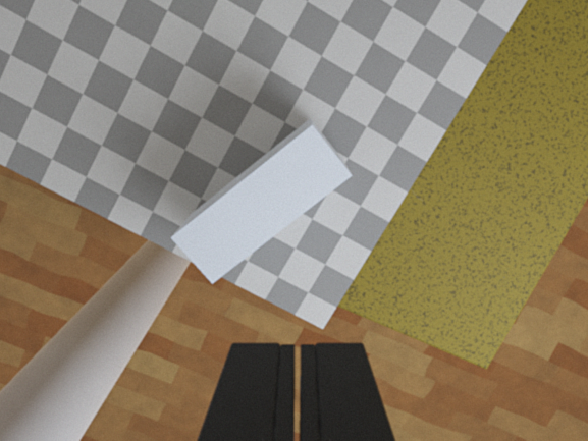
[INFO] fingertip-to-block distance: 235 millimetres.
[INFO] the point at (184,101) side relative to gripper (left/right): Left.
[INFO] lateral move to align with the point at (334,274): 27 millimetres to the right.
